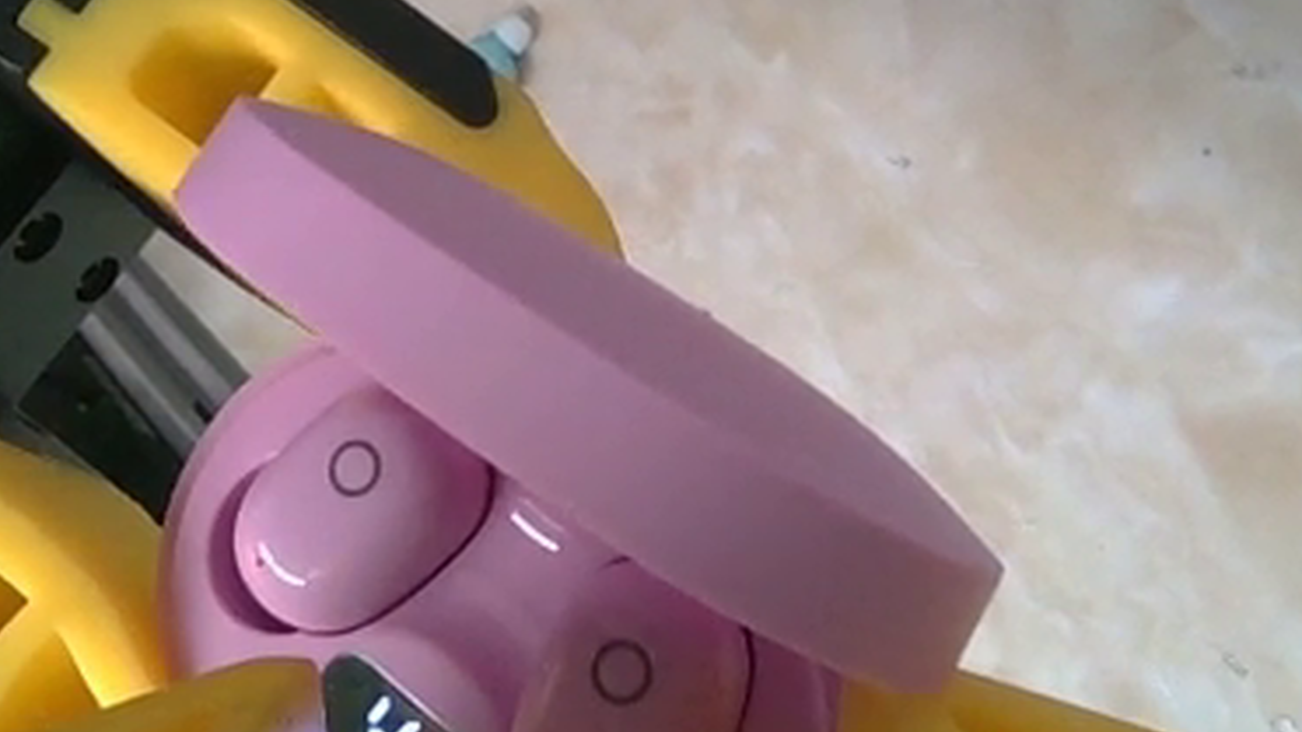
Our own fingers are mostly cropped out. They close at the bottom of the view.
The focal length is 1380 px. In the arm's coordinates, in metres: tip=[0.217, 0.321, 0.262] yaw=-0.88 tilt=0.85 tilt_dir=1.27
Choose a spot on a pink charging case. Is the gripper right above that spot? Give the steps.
Pink charging case: pixel (659, 523)
Where the gripper would land: (587, 724)
Gap right in the image: about 0.017 m
Gap up in the image: about 0.013 m
Image right, in the arm's axes = (cos(yaw), sin(yaw)) = (cos(-0.88), sin(-0.88)) = (0.637, -0.771)
Image up, in the arm's axes = (-sin(yaw), cos(yaw)) = (0.771, 0.637)
Move = gap right * image right + gap up * image up = 0.017 * (0.637, -0.771) + 0.013 * (0.771, 0.637) = (0.021, -0.005) m
New position = tip + move = (0.217, 0.321) + (0.021, -0.005) = (0.238, 0.316) m
Length of the move = sqrt(0.021^2 + (-0.005)^2) = 0.022 m
Lined up (within 0.02 m)? 0.022 >= 0.02, so no
